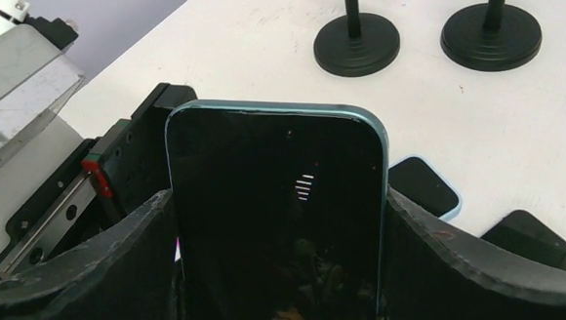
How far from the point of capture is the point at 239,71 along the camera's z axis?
1.920 ft

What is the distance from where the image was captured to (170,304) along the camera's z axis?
0.452 feet

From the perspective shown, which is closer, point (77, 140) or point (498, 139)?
point (77, 140)

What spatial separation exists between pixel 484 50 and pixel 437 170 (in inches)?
6.82

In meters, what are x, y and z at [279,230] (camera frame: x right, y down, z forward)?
(-0.001, 0.021, 0.130)

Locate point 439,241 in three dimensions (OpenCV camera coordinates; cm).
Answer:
(3.5, 1.8, 9.5)

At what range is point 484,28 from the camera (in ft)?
1.655

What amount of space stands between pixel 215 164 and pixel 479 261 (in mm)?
76

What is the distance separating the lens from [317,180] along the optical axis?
0.122 meters

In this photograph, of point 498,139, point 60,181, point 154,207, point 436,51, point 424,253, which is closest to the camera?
point 424,253

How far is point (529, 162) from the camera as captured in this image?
41.1cm

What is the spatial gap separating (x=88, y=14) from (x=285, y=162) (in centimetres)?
67.8

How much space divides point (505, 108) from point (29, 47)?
45.8 centimetres

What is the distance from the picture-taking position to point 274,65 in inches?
22.68

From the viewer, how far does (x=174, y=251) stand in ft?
0.459

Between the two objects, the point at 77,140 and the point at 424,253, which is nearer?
the point at 424,253

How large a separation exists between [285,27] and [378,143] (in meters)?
0.543

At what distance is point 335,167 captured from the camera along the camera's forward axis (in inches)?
4.71

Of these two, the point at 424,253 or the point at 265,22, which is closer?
the point at 424,253

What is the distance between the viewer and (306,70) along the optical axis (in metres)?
0.557

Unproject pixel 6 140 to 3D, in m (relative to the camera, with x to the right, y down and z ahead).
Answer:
(-0.076, -0.006, 0.114)

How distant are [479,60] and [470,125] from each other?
0.303 feet

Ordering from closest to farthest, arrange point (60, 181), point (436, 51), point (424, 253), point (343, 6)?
point (424, 253) → point (60, 181) → point (436, 51) → point (343, 6)
